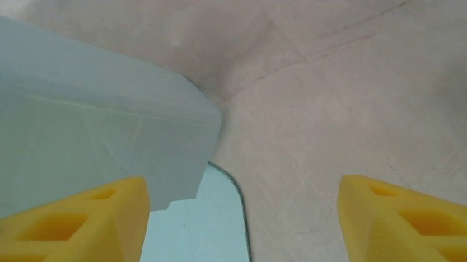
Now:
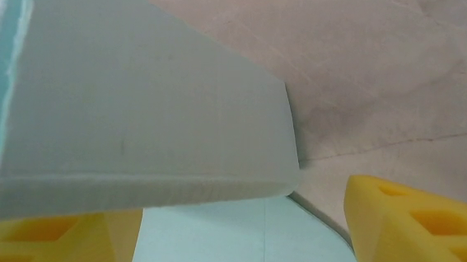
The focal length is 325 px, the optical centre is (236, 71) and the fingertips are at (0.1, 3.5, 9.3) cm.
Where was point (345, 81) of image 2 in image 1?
[214, 52]
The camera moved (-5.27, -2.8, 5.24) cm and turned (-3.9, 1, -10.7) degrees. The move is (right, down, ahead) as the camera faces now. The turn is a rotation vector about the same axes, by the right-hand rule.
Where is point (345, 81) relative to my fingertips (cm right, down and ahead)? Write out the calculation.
In image 1: (214, 52)
Lens distortion: small
With the camera's turn undone = (214, 52) rotated by (3.9, -1, 10.7) degrees = (214, 25)
Parallax in x = 214 − 345 = -131 px
Pixels from centre = 214 − 236 = -22 px
Depth = (focal length × move right − pixels from centre × move ahead) ÷ parallax = (325 × (-5.27) − (-22) × 5.24) ÷ (-131) = (-1712.75 − (-115.28)) ÷ (-131) = -1597.47 ÷ (-131) = 12.2 cm
Right of the camera = (x − centre x) × depth ÷ focal length = (345 − 236) × 12.2 ÷ 325 = 4.1 cm
Down from the camera = (y − centre y) × depth ÷ focal length = (81 − 71) × 12.2 ÷ 325 = 0.4 cm
Offset = (right, down, depth) − fingertips = (4.1, 0.4, 12.2) − (0.1, 3.5, 9.3) = (4.0, -3.1, 2.9) cm
Between the fingers? no
